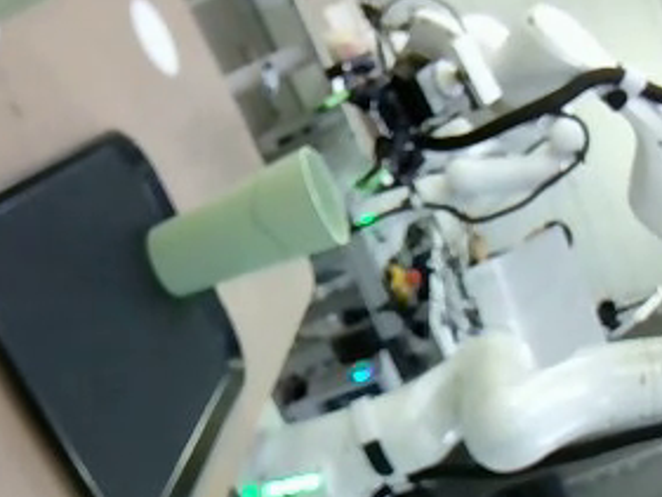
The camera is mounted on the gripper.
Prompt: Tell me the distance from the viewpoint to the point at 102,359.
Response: 59.8 cm

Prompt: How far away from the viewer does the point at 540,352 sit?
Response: 251.4 cm

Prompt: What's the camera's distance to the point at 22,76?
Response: 64.3 cm

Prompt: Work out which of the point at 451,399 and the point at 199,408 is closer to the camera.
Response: the point at 199,408

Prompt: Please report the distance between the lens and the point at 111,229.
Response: 68.7 cm

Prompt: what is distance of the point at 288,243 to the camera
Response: 70.7 cm

